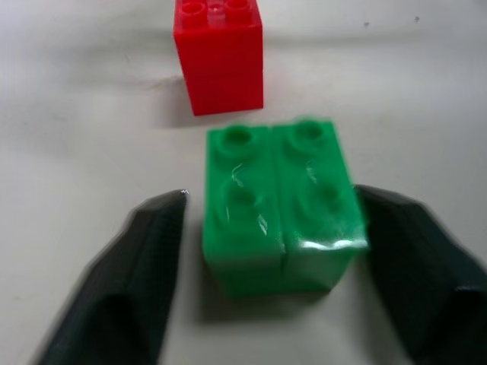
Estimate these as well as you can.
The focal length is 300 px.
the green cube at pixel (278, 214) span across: 1.4 in.
